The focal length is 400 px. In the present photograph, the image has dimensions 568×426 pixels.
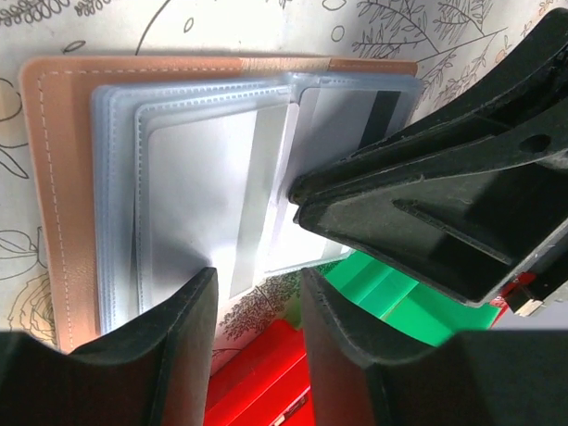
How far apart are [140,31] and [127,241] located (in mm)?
57

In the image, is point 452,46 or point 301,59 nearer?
point 301,59

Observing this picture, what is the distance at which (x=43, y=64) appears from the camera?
8.3 cm

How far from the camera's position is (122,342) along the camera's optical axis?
7.5 cm

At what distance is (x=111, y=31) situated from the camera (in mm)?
93

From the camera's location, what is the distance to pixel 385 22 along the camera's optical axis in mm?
159

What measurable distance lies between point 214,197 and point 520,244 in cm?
10.9

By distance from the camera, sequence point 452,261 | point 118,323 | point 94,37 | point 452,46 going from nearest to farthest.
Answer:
point 94,37 < point 118,323 < point 452,261 < point 452,46

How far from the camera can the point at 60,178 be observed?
0.322ft

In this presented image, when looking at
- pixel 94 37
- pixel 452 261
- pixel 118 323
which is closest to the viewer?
pixel 94 37

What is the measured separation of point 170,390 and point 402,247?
112 mm

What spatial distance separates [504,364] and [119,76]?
0.319ft

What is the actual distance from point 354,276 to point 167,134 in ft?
0.48

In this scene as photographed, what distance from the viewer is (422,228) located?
15.3 cm

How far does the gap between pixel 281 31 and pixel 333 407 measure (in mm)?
108

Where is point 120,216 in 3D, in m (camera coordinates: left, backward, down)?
(0.045, -0.108, 0.001)

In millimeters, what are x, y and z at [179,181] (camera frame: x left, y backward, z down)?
(31, -116, -9)

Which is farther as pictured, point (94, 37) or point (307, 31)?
point (307, 31)

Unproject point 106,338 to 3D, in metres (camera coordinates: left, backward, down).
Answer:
(0.036, -0.079, 0.026)

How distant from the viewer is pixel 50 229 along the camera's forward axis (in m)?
0.10

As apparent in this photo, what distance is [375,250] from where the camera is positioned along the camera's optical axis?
0.513ft

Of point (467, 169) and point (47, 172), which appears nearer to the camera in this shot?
point (47, 172)

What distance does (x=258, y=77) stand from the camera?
0.13 m
